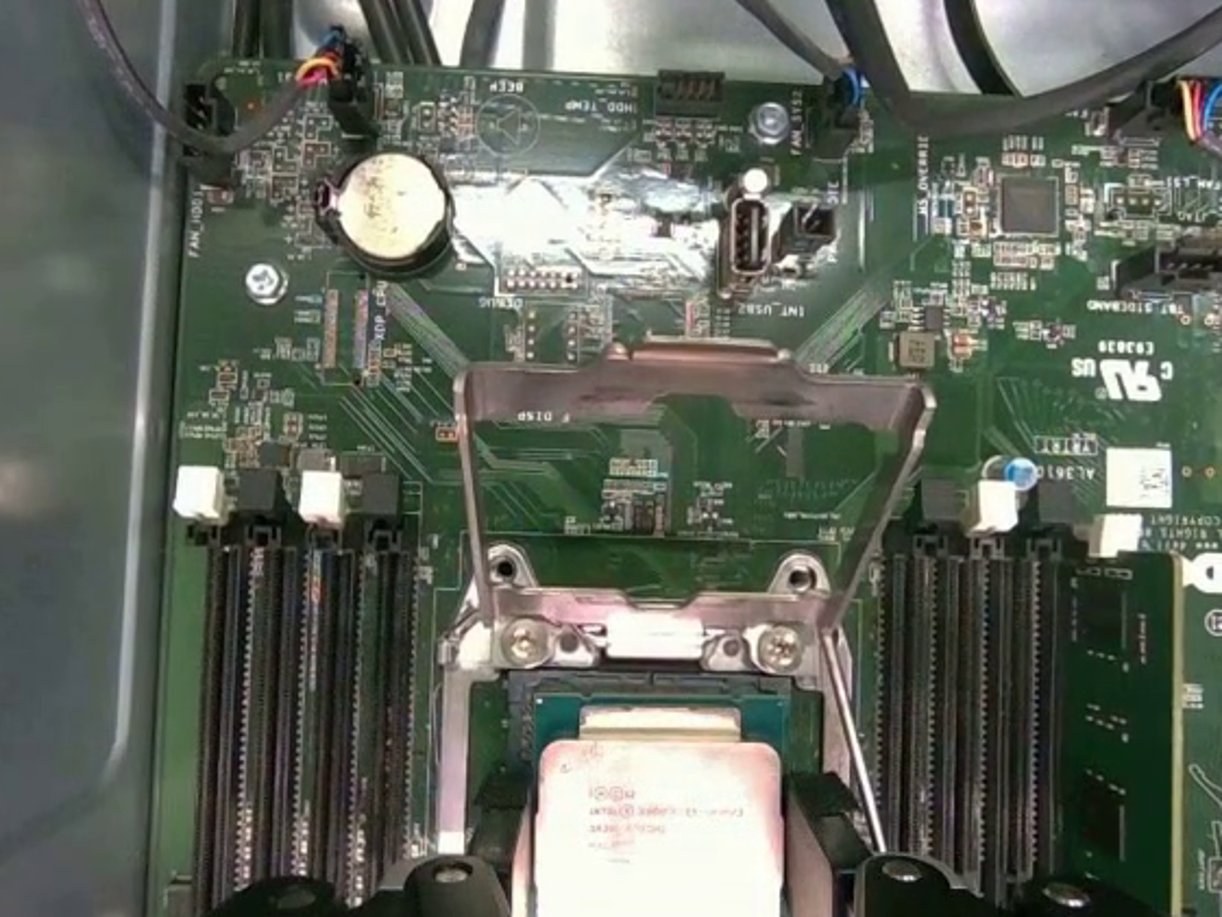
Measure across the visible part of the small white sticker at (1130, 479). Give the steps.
Real size ≈ 1.3 cm
Opposite edges: (1107, 479), (1172, 479)
Apparent size = 1172 − 1107 = 65 px
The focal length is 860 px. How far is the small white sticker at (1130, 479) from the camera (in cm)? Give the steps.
Depth = focal length × real size / apparent size = 860 × 1.3 / 65 = 17.2 cm
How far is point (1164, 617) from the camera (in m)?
0.135
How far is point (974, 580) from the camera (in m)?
0.161
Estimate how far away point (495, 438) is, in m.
0.163
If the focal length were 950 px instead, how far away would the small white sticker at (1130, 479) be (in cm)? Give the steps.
Depth = focal length × real size / apparent size = 950 × 1.3 / 65 = 19.0 cm
